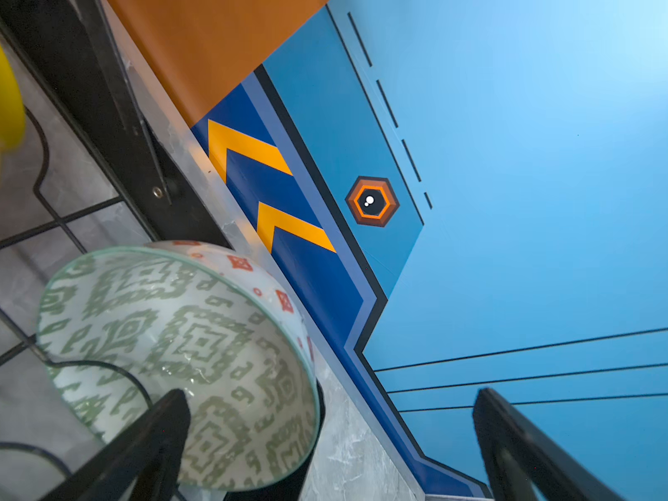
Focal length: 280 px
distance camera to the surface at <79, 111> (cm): 14.5
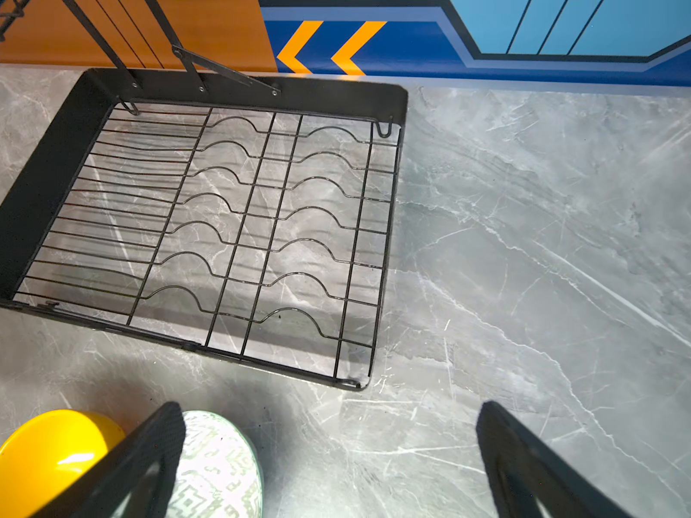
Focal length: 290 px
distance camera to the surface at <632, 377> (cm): 27.3
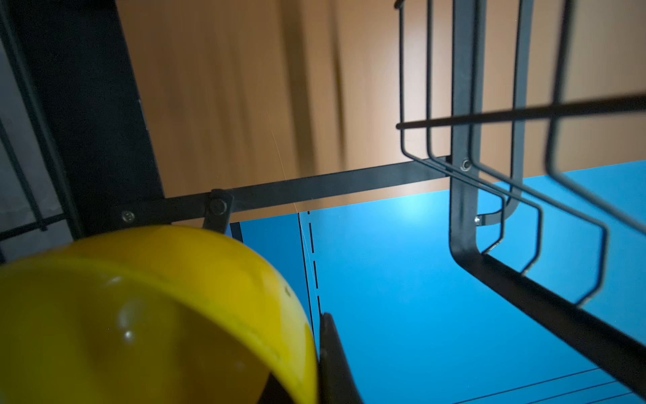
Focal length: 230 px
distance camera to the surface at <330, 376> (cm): 6.3
